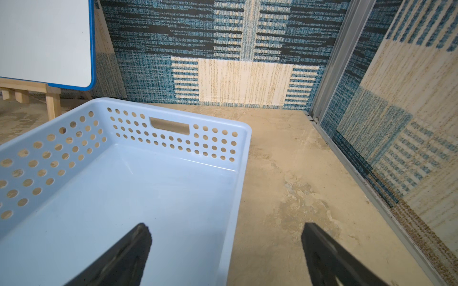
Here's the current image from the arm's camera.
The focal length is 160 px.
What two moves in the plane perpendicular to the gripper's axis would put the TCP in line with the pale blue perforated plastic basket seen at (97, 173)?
left by 20.2 cm and down by 6.5 cm
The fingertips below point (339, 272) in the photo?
no
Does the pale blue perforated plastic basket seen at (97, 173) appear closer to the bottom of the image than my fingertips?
no
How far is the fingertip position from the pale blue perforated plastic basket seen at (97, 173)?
~25.3 cm
